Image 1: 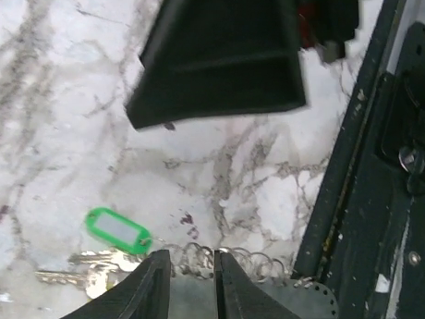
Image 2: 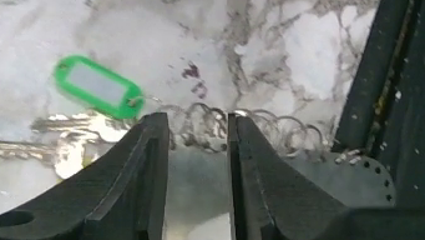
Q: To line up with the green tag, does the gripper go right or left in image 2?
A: Left.
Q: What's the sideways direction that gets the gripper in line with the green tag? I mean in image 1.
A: Left.
